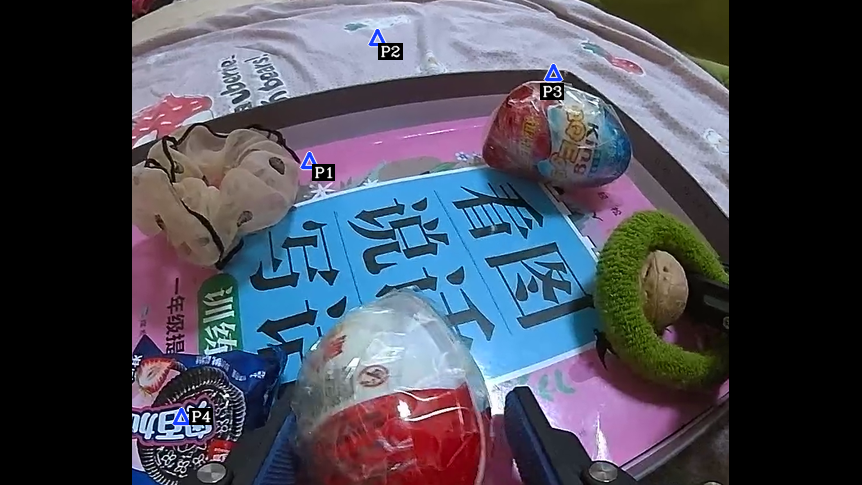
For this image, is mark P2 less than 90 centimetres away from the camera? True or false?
True

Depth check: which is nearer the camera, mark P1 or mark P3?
Mark P1

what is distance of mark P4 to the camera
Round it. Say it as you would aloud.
Nine centimetres

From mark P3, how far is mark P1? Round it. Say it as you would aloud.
Seventeen centimetres

